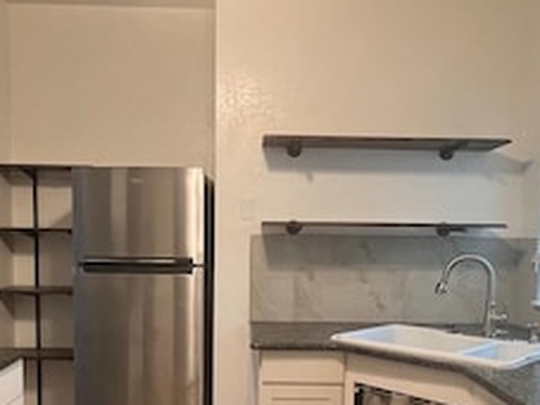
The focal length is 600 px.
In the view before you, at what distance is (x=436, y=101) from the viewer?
324cm

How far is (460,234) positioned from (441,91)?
29.5 inches

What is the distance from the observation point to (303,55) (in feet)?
10.6

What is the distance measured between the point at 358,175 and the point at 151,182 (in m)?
1.09

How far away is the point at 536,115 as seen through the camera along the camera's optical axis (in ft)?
10.2

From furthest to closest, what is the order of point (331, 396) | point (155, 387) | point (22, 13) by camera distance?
1. point (22, 13)
2. point (155, 387)
3. point (331, 396)

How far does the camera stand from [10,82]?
384 centimetres

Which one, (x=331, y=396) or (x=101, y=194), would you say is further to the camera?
(x=101, y=194)

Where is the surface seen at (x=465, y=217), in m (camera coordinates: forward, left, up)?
(3.19, -1.03, -0.10)

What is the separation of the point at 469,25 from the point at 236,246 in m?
1.65

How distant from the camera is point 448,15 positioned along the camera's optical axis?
326 centimetres

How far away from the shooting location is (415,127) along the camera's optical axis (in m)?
3.22

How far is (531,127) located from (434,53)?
0.62 meters

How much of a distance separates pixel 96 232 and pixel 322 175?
4.05 ft

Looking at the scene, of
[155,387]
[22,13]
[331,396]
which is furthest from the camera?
[22,13]

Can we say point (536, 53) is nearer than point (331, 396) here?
No

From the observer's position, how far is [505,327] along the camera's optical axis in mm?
3016

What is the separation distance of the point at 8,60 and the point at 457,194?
280cm

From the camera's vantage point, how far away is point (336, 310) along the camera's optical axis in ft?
10.4

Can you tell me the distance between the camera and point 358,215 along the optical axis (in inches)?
125

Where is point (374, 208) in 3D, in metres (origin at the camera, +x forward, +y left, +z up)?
(3.19, -0.55, -0.05)

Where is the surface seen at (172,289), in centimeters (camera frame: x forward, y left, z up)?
(318, 53, -48)

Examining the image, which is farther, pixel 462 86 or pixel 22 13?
pixel 22 13
